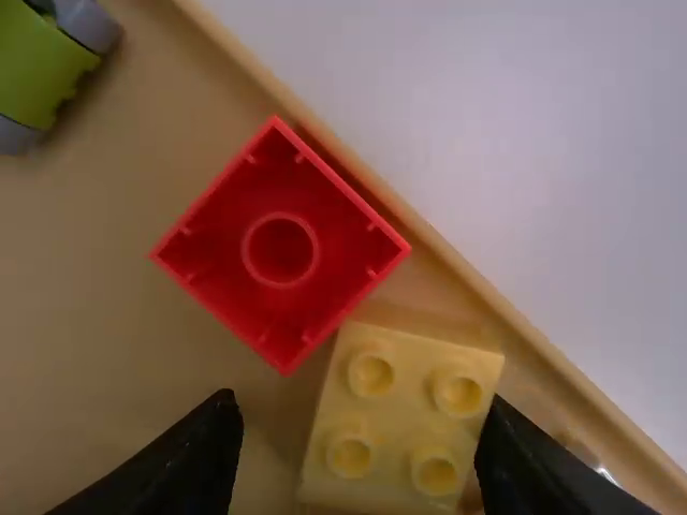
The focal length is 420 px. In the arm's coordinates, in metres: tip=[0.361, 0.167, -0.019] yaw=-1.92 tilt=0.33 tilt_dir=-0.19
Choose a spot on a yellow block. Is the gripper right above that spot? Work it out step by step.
Yellow block: at (404, 418)
Where the gripper would land: (354, 413)
Error right in the picture: about 0.010 m
Error up in the picture: about 0.009 m
Picture right, in the arm's axes = (cos(yaw), sin(yaw)) = (cos(-1.92), sin(-1.92)) = (-0.342, -0.940)
Picture up, in the arm's axes = (-sin(yaw), cos(yaw)) = (0.940, -0.342)
Move = error right * picture right + error up * picture up = 0.010 * (-0.342, -0.940) + 0.009 * (0.940, -0.342) = (0.005, -0.012) m
Target = tip + move = (0.361, 0.167) + (0.005, -0.012) = (0.366, 0.155) m
Length of the move = sqrt(0.005^2 + (-0.012)^2) = 0.013 m
Lined up (within 0.02 m)? 0.013 < 0.02, so yes
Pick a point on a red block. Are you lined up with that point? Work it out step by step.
Red block: at (280, 249)
Where the gripper would land: (354, 413)
Error right in the picture: about -0.013 m
Error up in the picture: about 0.039 m
Picture right, in the arm's axes = (cos(yaw), sin(yaw)) = (cos(-1.92), sin(-1.92)) = (-0.342, -0.940)
Picture up, in the arm's axes = (-sin(yaw), cos(yaw)) = (0.940, -0.342)
Move = error right * picture right + error up * picture up = -0.013 * (-0.342, -0.940) + 0.039 * (0.940, -0.342) = (0.041, -0.001) m
Target = tip + move = (0.361, 0.167) + (0.041, -0.001) = (0.402, 0.166) m
Length of the move = sqrt(0.041^2 + (-0.001)^2) = 0.041 m
Lined up (within 0.02 m)? 0.041 >= 0.02, so no
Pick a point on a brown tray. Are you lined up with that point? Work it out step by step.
Brown tray: at (129, 322)
Where the gripper would land: (354, 413)
Error right in the picture: about -0.052 m
Error up in the picture: about 0.020 m
Picture right, in the arm's axes = (cos(yaw), sin(yaw)) = (cos(-1.92), sin(-1.92)) = (-0.342, -0.940)
Picture up, in the arm's axes = (-sin(yaw), cos(yaw)) = (0.940, -0.342)
Move = error right * picture right + error up * picture up = -0.052 * (-0.342, -0.940) + 0.020 * (0.940, -0.342) = (0.037, 0.042) m
Target = tip + move = (0.361, 0.167) + (0.037, 0.042) = (0.398, 0.209) m
Length of the move = sqrt(0.037^2 + 0.042^2) = 0.056 m
Lined up (within 0.02 m)? 0.056 >= 0.02, so no
